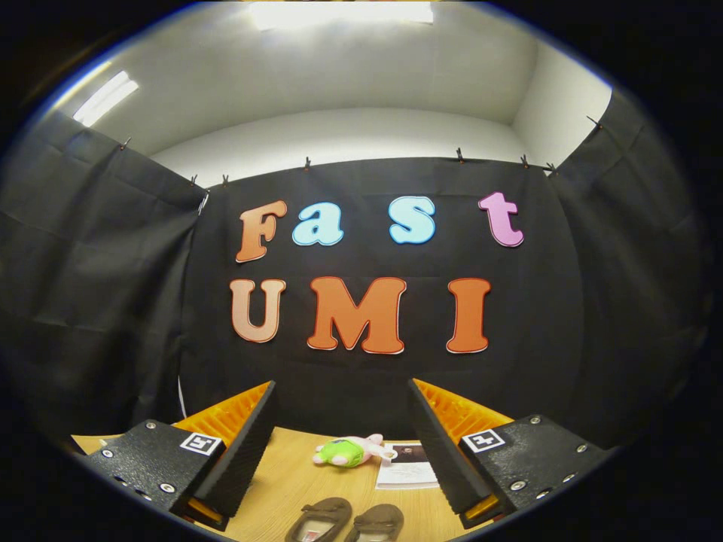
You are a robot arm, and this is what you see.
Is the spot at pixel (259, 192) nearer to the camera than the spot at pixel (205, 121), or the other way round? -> spot at pixel (259, 192)
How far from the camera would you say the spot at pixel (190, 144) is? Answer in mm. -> 2230
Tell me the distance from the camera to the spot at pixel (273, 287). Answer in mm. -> 1009
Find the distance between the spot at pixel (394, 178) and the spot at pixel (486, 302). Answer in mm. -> 777
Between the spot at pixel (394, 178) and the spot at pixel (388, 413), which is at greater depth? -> spot at pixel (394, 178)
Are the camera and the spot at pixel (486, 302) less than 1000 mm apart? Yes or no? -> yes
